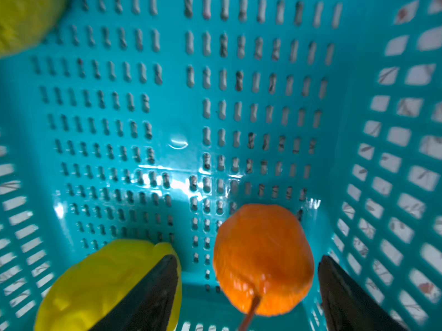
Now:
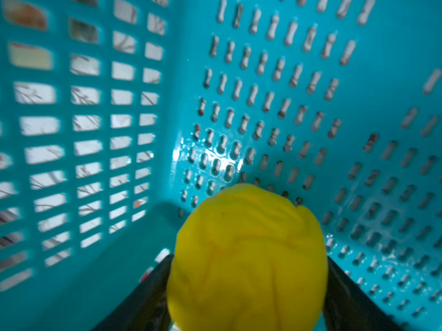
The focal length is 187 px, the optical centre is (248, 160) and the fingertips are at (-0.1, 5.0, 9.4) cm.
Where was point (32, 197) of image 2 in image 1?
out of view
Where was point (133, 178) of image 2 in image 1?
[25, 266]
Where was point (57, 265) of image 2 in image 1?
out of view
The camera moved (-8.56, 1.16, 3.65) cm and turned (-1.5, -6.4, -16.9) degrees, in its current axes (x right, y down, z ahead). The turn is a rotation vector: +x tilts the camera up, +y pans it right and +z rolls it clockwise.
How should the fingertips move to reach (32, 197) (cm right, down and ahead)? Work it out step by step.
Match in image 1: out of view, so can't triangulate
Depth by eye ≈ 7.4 cm
Right of the camera = (x - centre x) × depth / focal length = (32 - 248) × 7.4 / 187 = -8.5 cm
Down from the camera = (y - centre y) × depth / focal length = (197 - 160) × 7.4 / 187 = 1.5 cm
From the fingertips = (right, down, depth) - fingertips = (-8.5, 1.5, 7.4) - (-0.1, 5.0, 9.4) = (-8.4, -3.5, -2.0) cm
Between the fingers? no
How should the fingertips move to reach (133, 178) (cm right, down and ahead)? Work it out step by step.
Match in image 1: (25, 266)
Lens distortion: small
Corrected for the turn = (25, 266) rotated by (1.5, 6.4, 16.9) degrees = (54, 190)
Disparity in x = 54 - 133 = -79 px
Pixels from centre = 54 - 248 = -194 px
Depth = (focal length × move right - pixels from centre × move ahead) / disparity = (187 × (-8.56) - (-194) × 3.65) / (-79) = (-1600.72 - (-708.1)) / (-79) = -892.62 / (-79) = 11.3 cm
Right of the camera = (x - centre x) × depth / focal length = (133 - 248) × 11.3 / 187 = -6.9 cm
Down from the camera = (y - centre y) × depth / focal length = (178 - 160) × 11.3 / 187 = 1.1 cm
From the fingertips = (right, down, depth) - fingertips = (-6.9, 1.1, 11.3) - (-0.1, 5.0, 9.4) = (-6.8, -3.9, 1.9) cm
Between the fingers? no
